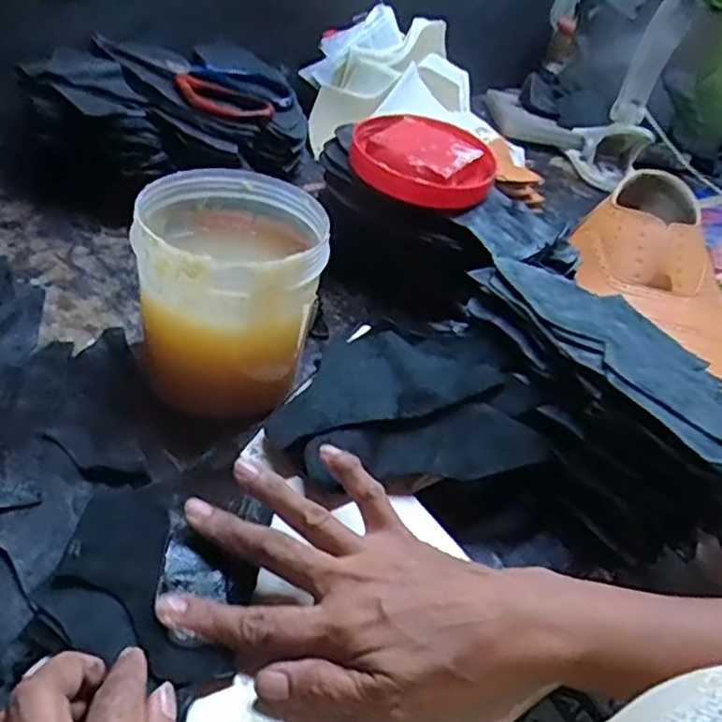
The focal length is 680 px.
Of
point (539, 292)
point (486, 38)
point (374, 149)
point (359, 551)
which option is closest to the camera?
point (359, 551)

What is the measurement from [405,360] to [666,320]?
0.30 metres

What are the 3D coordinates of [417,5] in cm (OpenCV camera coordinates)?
(7.5, -46.9, 90.3)

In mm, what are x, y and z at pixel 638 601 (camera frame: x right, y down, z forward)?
(134, 116, 330)

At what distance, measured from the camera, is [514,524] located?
1.470 ft

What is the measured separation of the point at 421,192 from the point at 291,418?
217 mm

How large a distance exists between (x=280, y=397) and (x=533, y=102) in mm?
757

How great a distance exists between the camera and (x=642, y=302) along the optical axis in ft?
2.08

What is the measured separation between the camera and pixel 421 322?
59.7 cm

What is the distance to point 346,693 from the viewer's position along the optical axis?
0.29 m

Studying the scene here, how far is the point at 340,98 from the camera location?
32.09 inches

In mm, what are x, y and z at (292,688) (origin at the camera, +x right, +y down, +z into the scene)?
(-30, 142, 297)

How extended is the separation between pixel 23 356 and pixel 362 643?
1.043 feet

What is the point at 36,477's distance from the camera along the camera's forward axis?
39.1 cm

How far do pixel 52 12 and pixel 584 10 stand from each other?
852 millimetres

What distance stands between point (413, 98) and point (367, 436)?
58.1 cm

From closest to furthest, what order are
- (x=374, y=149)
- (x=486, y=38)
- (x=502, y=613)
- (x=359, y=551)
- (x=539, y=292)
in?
(x=502, y=613), (x=359, y=551), (x=539, y=292), (x=374, y=149), (x=486, y=38)

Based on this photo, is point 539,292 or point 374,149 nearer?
point 539,292

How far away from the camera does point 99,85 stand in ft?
1.93

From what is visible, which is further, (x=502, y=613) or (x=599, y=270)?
(x=599, y=270)

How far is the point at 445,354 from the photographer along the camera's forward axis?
17.83 inches

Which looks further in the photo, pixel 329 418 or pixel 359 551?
pixel 329 418

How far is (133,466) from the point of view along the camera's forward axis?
16.30 inches
